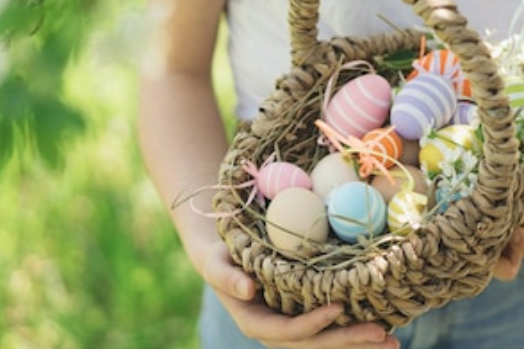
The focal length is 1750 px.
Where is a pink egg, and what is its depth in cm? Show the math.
Position in the image: (359, 105)
Edge pixels: (330, 125), (389, 84)
Size in the image = √((389 - 330)² + (125 - 84)²) = 72 px
Real size ≈ 5.7 cm
Distance from the camera = focal length × real size / size in the image = 1750 × 5.7 / 72 = 138.5 cm
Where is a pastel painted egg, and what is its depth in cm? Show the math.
Position in the image: (423, 105)
Edge pixels: (396, 129), (450, 82)
Size in the image = √((450 - 396)² + (129 - 82)²) = 72 px
Real size ≈ 5.6 cm
Distance from the camera = focal length × real size / size in the image = 1750 × 5.6 / 72 = 136.1 cm
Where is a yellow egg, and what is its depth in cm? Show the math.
Position in the image: (296, 221)
Edge pixels: (294, 187), (300, 255)
Size in the image = √((300 - 294)² + (255 - 187)²) = 68 px
Real size ≈ 5.2 cm
Distance from the camera = focal length × real size / size in the image = 1750 × 5.2 / 68 = 133.8 cm
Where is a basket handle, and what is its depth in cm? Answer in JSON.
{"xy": [421, 6], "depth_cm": 118.5}
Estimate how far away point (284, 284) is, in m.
1.244
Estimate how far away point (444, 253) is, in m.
1.232
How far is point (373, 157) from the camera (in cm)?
138.9
